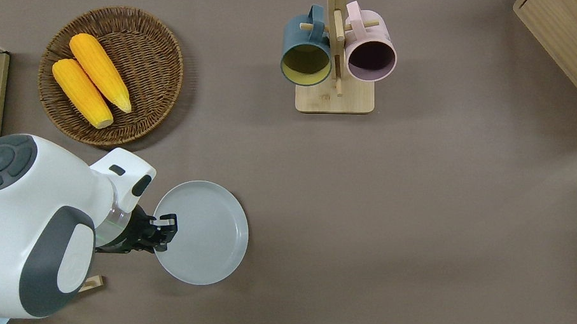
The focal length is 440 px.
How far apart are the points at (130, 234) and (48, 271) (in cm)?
17.7
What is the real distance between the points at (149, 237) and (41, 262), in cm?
25.1
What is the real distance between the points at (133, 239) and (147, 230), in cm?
3.3
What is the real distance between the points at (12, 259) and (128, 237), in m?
0.188
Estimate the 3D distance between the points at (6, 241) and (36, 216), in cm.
3.1
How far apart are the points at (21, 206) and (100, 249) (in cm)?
26.9
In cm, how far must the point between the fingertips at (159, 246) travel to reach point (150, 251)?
1.9
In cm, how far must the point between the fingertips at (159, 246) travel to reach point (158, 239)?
5.7
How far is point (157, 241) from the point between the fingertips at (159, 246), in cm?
6.1
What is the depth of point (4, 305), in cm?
40.9
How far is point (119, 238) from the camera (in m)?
0.582
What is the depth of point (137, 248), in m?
0.693
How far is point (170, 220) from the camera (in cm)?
66.4
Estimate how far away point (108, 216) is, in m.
0.530
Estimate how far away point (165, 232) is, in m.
0.665
